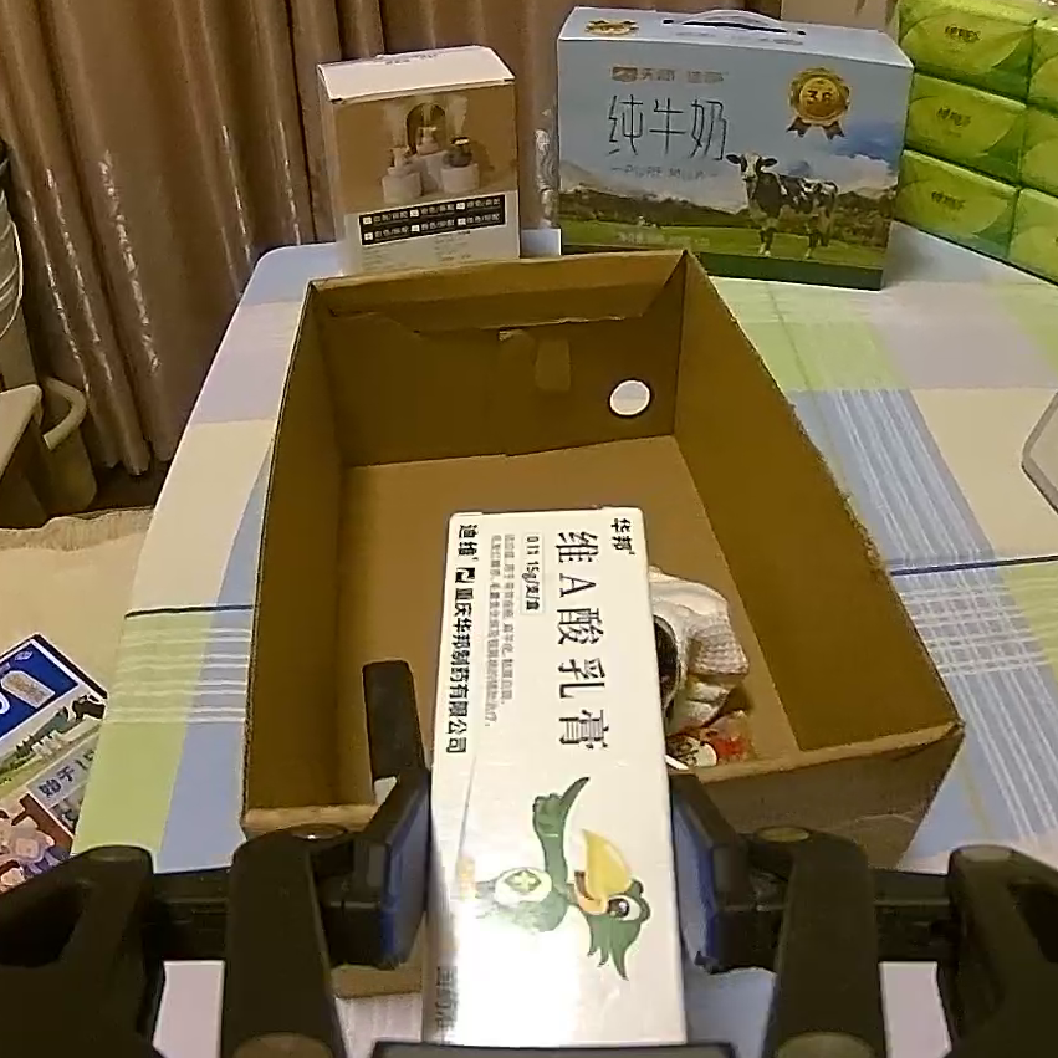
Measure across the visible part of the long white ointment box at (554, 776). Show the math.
Real size: about 3.7 cm
Edges: (432, 779), (668, 774)
Apparent size = sqrt((668 - 432)^2 + (779 - 774)^2) = 236 px
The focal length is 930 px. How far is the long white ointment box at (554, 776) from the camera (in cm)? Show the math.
Distance = focal length * real size / apparent size = 930 * 3.7 / 236 = 14.6 cm
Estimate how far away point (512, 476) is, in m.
0.549
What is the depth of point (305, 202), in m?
1.531
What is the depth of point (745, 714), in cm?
41.3
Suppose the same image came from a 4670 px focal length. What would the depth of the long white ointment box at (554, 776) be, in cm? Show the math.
Distance = focal length * real size / apparent size = 4670 * 3.7 / 236 = 73.2 cm
